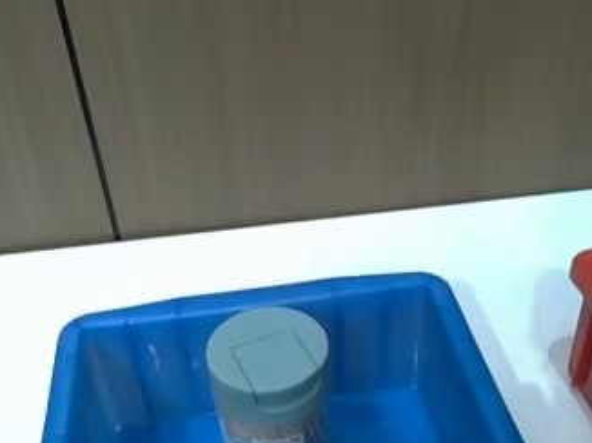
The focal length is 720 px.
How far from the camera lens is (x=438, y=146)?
19.56 inches

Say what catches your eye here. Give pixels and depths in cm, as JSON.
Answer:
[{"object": "blue box", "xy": [86, 442], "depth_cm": 29.0}, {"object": "cotton swabs", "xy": [264, 385], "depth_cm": 26.2}]

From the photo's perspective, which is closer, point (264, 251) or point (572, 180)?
point (264, 251)

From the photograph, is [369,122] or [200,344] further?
[369,122]

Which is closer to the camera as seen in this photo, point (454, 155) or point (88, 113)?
point (88, 113)

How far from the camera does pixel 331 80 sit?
460 mm

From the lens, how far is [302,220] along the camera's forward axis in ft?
1.690

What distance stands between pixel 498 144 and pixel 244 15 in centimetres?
19.8

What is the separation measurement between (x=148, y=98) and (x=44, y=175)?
87 millimetres

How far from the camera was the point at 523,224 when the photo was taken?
19.57 inches

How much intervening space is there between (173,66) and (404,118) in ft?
0.505

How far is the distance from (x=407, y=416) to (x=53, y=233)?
278mm

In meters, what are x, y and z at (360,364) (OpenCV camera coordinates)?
(0.032, 0.071, 0.350)

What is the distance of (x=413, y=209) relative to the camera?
52.0cm

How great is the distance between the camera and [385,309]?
0.336 meters

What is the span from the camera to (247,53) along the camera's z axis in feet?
1.456

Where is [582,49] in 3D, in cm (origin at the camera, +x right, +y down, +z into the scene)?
(18.7, -11.2, 47.1)

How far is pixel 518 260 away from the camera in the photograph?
1.520ft
